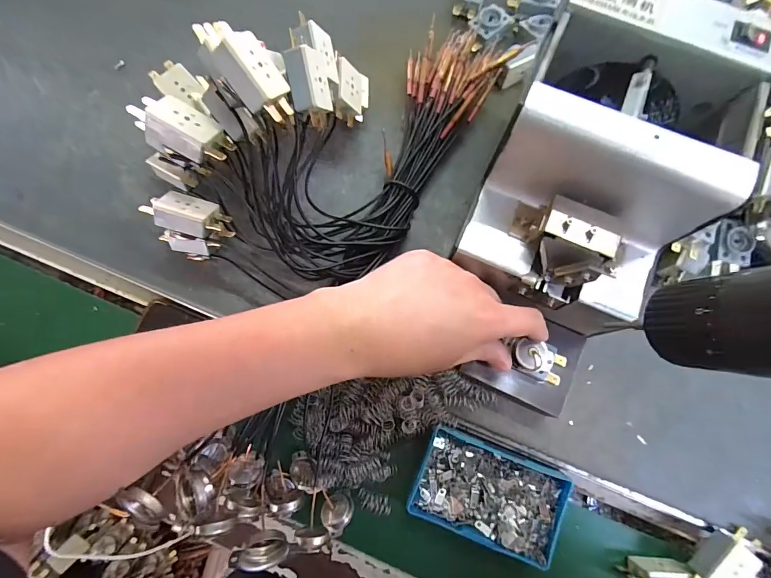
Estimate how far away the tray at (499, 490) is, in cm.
30.9
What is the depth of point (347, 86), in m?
0.310
